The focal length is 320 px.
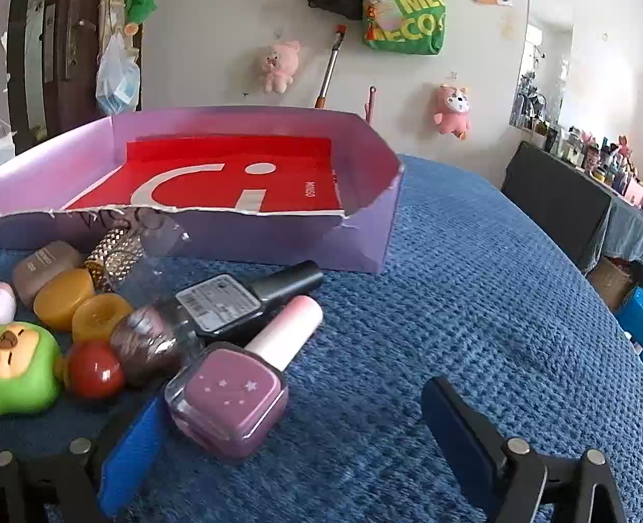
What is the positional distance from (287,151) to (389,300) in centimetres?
24.8

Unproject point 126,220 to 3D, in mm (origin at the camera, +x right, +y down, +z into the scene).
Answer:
(-109, -26, 154)

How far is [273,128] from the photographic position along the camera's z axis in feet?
1.123

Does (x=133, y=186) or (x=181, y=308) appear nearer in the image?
(x=181, y=308)

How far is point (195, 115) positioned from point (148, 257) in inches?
9.67

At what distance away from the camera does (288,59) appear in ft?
3.551

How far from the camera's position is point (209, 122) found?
0.334 meters

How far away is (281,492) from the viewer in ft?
0.269

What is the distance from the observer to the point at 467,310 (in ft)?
0.564

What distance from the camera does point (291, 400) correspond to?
11.3 centimetres

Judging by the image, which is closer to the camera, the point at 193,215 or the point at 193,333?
the point at 193,333

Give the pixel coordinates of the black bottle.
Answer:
(242, 303)

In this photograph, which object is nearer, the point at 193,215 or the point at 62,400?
the point at 62,400

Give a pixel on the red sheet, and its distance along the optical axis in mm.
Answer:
(216, 176), 307 mm

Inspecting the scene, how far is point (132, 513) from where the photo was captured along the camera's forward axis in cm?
6.3

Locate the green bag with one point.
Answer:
[410,19]

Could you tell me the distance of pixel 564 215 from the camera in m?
0.943

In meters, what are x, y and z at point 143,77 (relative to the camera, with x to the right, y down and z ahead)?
(-0.823, -0.912, 1.156)

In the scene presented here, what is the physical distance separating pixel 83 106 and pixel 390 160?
3.232ft

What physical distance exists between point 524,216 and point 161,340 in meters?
0.420
